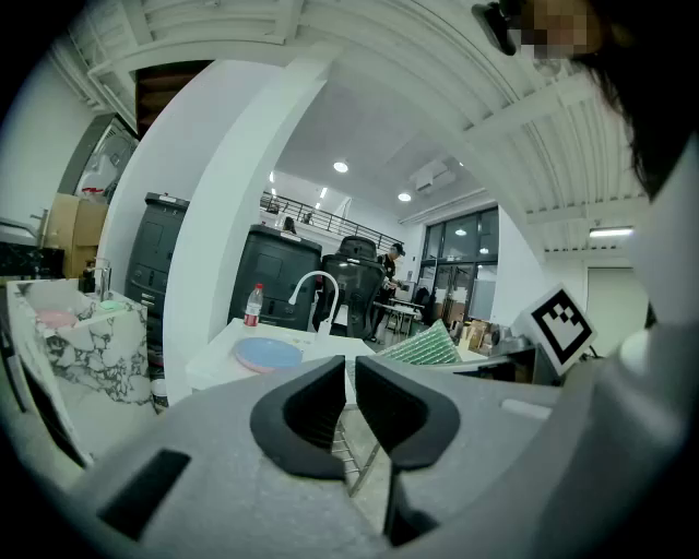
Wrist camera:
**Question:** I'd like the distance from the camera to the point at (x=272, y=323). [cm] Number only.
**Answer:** 98.1

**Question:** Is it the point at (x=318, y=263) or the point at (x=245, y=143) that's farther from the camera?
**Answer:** point at (x=318, y=263)

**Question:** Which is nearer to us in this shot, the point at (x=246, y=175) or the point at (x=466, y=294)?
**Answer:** point at (x=246, y=175)

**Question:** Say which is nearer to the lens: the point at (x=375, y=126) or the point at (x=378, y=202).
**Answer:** point at (x=375, y=126)

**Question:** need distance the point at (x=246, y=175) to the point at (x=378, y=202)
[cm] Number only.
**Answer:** 708.6

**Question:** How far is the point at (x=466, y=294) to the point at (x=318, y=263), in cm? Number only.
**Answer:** 552.7

